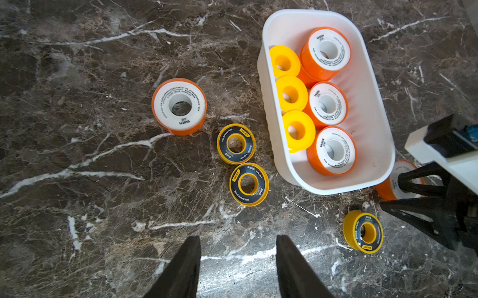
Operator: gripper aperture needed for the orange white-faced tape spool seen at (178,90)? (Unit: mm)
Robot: Approximately 71 millimetres.
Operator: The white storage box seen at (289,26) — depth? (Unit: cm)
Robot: Looks like 25.9 centimetres.
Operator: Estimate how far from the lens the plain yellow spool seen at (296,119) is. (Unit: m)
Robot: 0.251 metres, roughly.
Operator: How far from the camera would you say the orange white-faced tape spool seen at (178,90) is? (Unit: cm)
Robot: 23.2 centimetres.
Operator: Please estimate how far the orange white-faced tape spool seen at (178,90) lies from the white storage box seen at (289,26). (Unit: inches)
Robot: Around 7.6 inches.
